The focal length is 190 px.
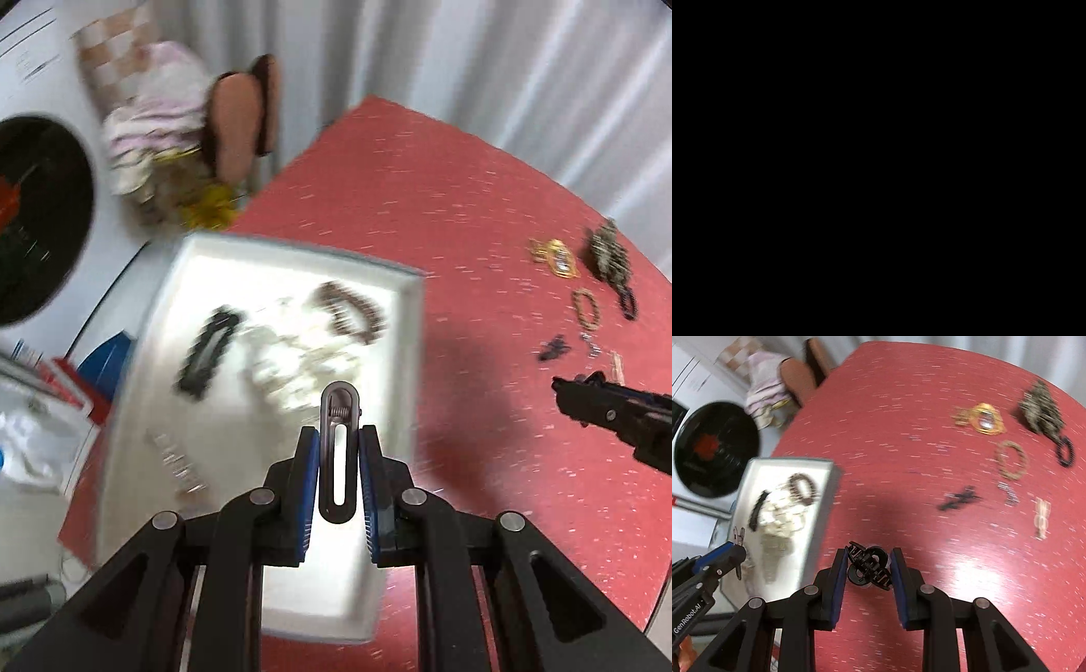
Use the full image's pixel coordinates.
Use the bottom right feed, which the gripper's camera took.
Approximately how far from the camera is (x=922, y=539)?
0.222 m

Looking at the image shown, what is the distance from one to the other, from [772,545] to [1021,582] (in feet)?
1.195

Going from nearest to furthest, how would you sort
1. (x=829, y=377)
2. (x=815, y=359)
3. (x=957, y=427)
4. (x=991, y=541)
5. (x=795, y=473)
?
1. (x=991, y=541)
2. (x=957, y=427)
3. (x=795, y=473)
4. (x=829, y=377)
5. (x=815, y=359)

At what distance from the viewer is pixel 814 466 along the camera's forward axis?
0.282 meters

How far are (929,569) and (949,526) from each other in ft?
0.188

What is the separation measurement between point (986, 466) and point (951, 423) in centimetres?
8.6

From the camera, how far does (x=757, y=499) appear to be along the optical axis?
316 millimetres

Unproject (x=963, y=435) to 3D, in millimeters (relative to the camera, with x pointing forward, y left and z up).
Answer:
(243, -123, 99)

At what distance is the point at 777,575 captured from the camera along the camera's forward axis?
0.257 meters

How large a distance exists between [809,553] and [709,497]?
0.890 meters

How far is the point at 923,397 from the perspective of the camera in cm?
28.0

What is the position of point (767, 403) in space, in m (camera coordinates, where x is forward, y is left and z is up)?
(0.541, 0.411, 0.386)

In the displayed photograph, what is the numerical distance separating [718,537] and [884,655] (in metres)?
1.148

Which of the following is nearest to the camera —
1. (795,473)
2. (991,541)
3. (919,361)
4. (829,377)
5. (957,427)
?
(991,541)

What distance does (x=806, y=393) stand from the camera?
20.74 inches

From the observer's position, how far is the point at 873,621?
20.7 cm

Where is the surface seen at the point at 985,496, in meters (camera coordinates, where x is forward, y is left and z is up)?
(0.213, -0.136, 0.011)

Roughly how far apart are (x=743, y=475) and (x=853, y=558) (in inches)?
40.12

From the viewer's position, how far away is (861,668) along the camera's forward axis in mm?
188

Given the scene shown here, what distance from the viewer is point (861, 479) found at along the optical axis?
0.875 feet

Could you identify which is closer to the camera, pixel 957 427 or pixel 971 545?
pixel 971 545

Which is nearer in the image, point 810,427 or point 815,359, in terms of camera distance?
point 810,427

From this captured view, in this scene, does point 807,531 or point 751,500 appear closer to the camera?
point 807,531
